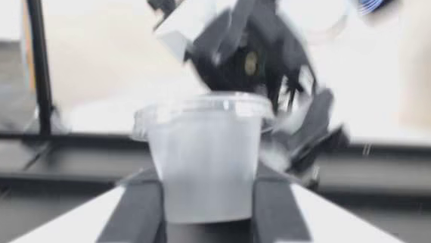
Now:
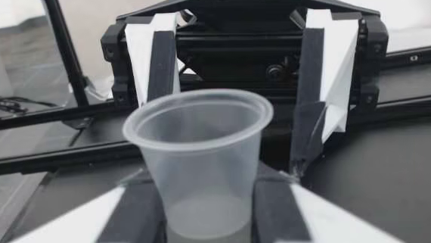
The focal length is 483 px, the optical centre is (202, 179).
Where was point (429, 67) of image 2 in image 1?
[379, 162]
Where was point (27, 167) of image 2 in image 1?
out of view
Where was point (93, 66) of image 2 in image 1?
[62, 98]
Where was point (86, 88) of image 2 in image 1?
[52, 118]
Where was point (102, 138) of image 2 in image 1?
[58, 168]
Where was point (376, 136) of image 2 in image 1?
hidden
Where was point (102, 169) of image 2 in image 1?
[53, 200]
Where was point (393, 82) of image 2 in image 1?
[345, 169]
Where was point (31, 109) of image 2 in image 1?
out of view
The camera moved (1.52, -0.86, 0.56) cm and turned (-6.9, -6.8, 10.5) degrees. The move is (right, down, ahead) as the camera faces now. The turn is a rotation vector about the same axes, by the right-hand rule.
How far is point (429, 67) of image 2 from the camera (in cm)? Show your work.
Same point in image 1: (379, 162)
Lens distortion: small
Without the rotation = (379, 162) rotated by (6.9, 6.8, -10.5) degrees = (438, 61)
Disparity in x = 438 - 429 = 9 px, too small to triangulate
Estimated depth ≈ 71.3 cm
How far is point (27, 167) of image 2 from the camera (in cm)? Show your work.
Same point in image 1: out of view, so can't triangulate
Estimated depth ≈ 70.9 cm
